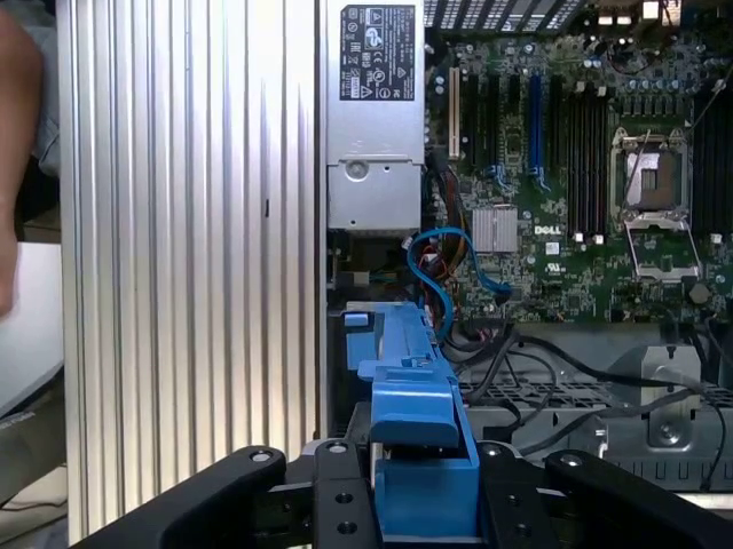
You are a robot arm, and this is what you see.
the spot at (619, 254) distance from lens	17.8in.
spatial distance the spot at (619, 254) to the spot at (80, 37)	23.4in.
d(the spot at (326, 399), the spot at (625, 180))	14.4in.
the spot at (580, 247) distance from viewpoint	17.7in.
